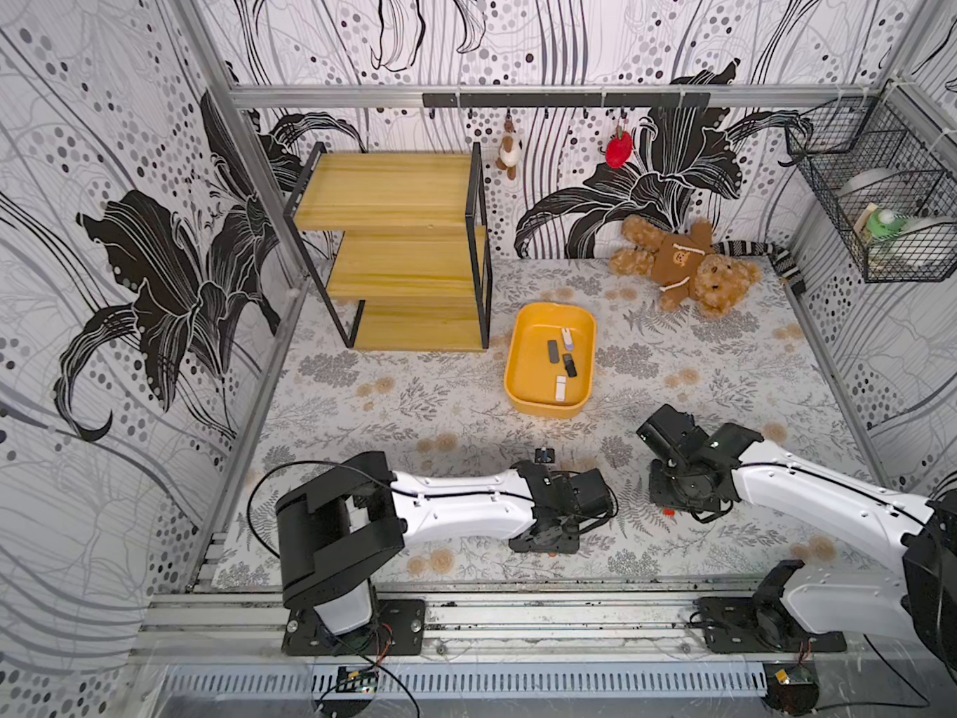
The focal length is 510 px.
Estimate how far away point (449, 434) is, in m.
0.96
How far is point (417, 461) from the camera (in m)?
0.93
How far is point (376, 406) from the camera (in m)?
1.00
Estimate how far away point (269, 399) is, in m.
1.02
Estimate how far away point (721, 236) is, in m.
1.23
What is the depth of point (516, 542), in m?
0.58
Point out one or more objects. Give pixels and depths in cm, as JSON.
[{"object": "red hanging strawberry toy", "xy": [618, 149], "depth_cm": 96.1}, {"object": "striped plush tail", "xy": [784, 262], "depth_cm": 123.1}, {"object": "small hanging plush toy", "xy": [509, 151], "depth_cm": 95.7}, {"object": "brown teddy bear", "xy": [685, 265], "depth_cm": 111.7}]
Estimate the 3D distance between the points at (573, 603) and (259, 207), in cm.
96.4
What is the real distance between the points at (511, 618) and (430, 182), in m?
0.70
